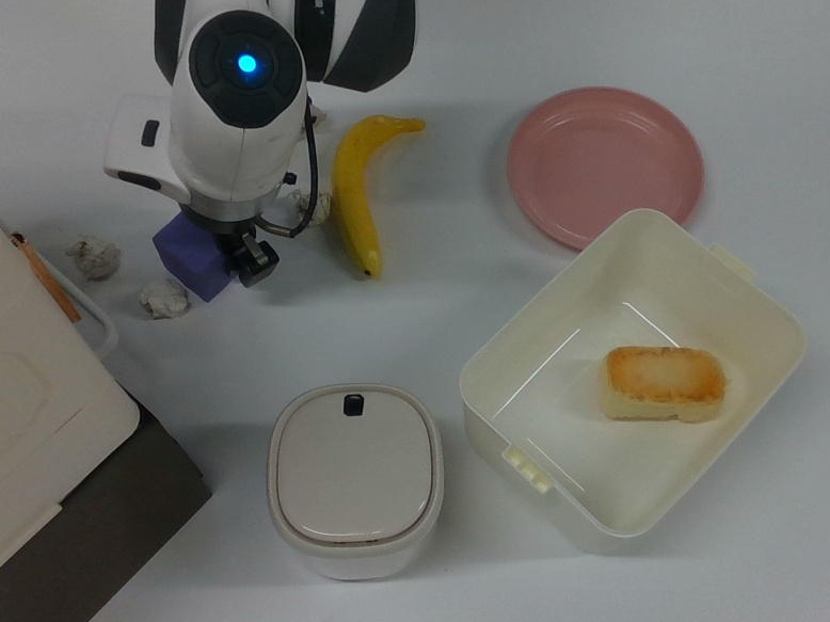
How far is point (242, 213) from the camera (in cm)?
72.5
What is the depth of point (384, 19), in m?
0.655
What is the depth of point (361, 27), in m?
0.652
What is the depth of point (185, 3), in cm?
61.9
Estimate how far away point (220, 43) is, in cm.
57.6
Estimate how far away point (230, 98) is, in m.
0.577
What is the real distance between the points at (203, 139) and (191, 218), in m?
0.183
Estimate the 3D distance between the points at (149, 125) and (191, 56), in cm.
14.6
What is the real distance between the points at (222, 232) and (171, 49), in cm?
18.8
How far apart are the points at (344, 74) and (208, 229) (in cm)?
18.8
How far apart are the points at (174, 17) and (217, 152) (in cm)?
9.6
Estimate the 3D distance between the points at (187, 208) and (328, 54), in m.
0.189
